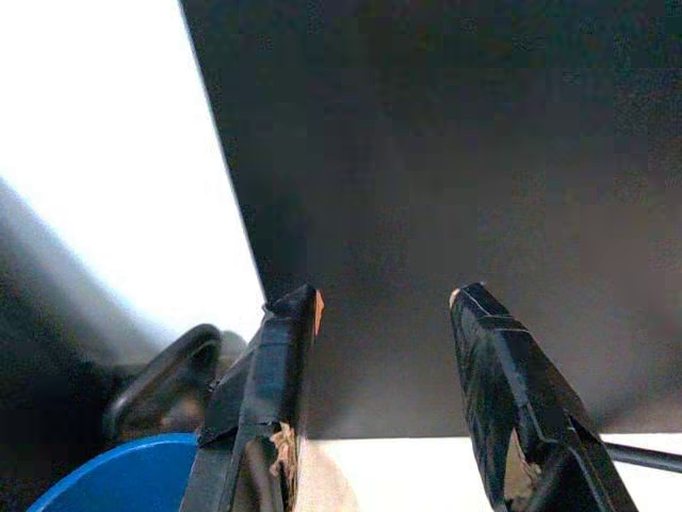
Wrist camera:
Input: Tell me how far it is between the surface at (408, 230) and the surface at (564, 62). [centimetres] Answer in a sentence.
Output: A straight line from the surface at (408, 230) to the surface at (564, 62) would be 17.1 cm long.
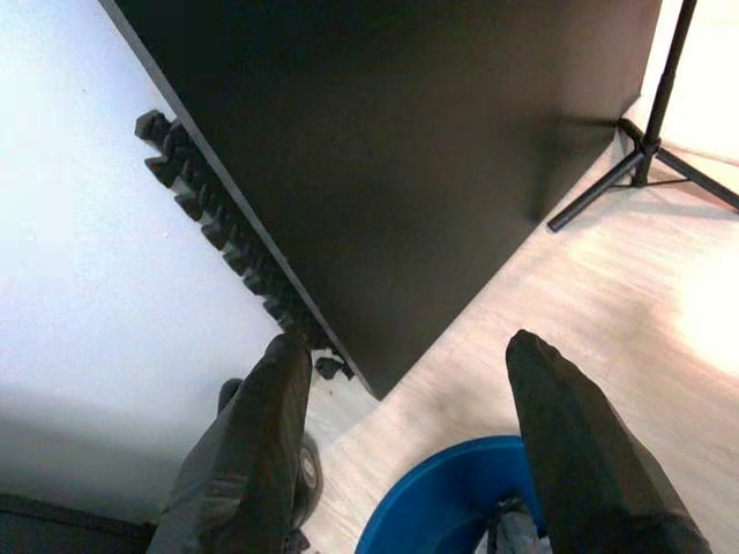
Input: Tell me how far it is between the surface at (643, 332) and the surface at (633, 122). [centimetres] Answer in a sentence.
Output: A straight line from the surface at (643, 332) to the surface at (633, 122) would be 54.8 cm long.
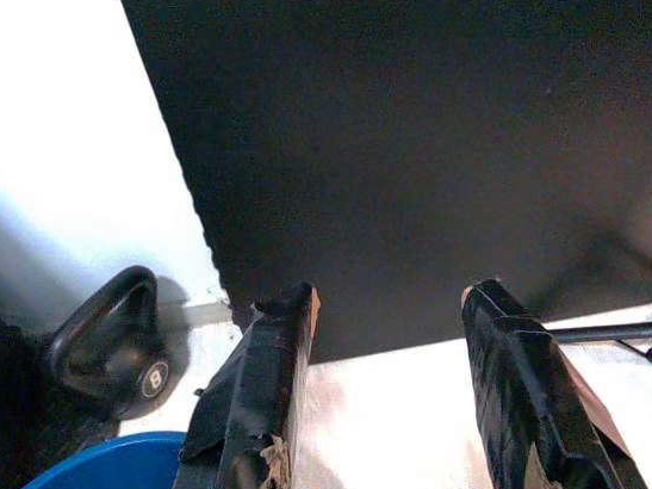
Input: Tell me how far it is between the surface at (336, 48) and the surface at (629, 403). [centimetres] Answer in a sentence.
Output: A straight line from the surface at (336, 48) to the surface at (629, 403) would be 73.5 cm long.
